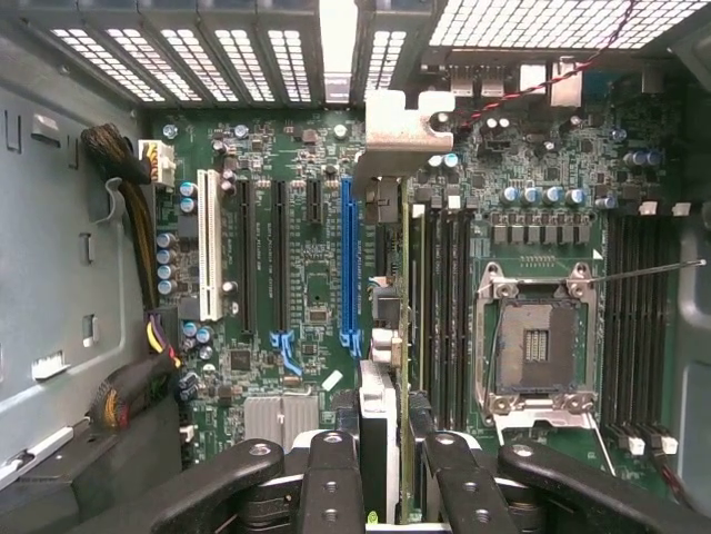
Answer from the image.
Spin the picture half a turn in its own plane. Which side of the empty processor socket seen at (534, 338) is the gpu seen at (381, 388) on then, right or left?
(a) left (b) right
(b) right

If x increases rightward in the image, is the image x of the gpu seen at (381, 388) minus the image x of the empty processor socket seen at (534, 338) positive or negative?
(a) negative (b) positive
(a) negative

